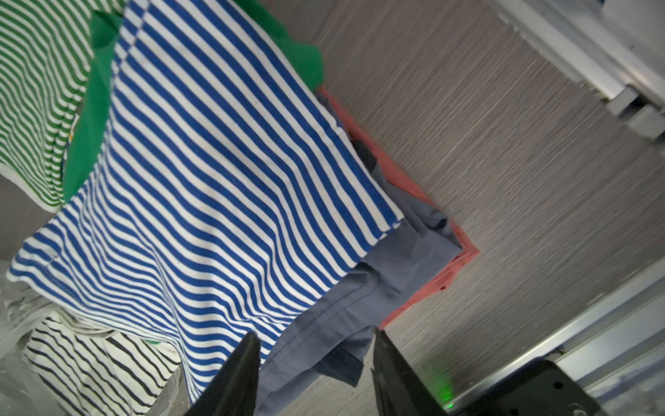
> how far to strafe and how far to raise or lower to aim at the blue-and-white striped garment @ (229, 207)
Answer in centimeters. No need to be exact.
6 left, 2 up
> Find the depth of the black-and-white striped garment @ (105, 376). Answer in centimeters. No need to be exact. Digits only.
31
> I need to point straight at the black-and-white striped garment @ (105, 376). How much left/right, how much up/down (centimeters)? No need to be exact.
30 left, 24 down
